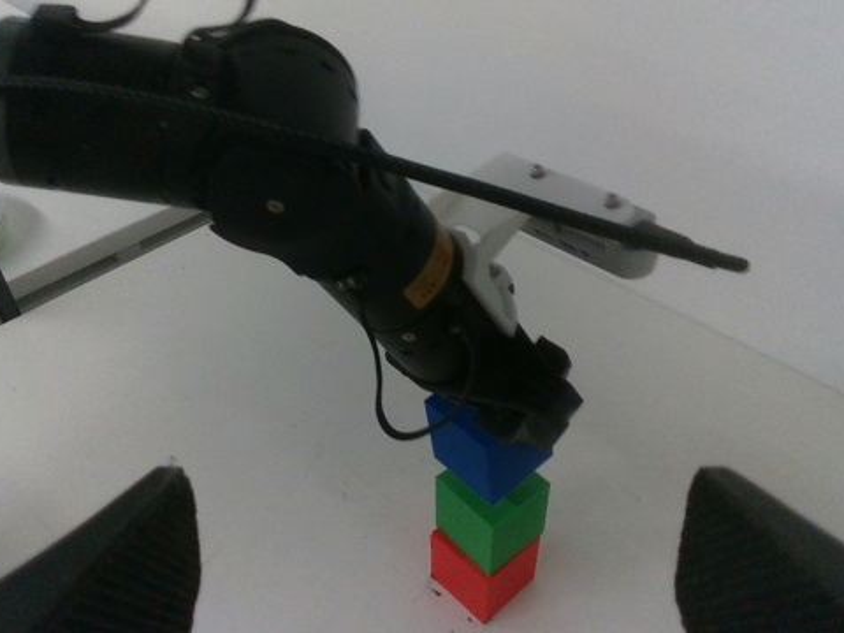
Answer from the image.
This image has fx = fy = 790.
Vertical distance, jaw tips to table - 397mm
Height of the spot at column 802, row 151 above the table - 200mm
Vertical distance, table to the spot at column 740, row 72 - 244mm
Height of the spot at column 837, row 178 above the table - 190mm
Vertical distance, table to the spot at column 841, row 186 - 184mm
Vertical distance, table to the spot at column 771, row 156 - 189mm
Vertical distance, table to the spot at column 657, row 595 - 0mm
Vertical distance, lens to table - 499mm
